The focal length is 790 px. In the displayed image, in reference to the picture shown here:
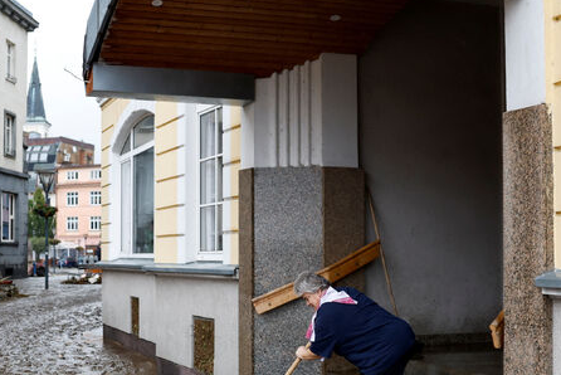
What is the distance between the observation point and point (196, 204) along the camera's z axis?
388 inches

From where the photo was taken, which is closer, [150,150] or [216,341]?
[216,341]

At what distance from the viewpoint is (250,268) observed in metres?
7.37

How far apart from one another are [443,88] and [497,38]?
2.89ft

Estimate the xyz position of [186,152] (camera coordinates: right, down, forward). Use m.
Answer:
(-1.18, -0.43, 9.93)

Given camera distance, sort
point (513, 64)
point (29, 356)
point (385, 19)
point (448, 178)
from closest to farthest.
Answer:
point (513, 64) < point (385, 19) < point (448, 178) < point (29, 356)

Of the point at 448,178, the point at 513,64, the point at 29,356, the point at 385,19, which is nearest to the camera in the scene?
the point at 513,64

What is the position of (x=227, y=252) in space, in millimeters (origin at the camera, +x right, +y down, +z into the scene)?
(-568, 684, 8299)

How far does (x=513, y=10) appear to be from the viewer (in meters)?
4.84

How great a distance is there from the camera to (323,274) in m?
6.96

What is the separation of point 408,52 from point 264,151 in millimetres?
1632

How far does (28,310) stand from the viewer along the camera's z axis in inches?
794

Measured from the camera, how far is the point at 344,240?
7.16 m

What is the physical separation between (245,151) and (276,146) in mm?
342

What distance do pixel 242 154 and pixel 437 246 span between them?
2066mm

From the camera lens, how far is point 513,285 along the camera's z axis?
177 inches

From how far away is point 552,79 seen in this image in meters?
4.54

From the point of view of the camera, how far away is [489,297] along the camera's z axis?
7972 mm

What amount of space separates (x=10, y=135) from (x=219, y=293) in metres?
31.7

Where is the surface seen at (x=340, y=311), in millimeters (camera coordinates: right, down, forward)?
(434, 916, 5863)

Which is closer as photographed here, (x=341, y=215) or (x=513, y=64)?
(x=513, y=64)

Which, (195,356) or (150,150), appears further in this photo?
(150,150)

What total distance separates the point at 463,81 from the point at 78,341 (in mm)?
8519
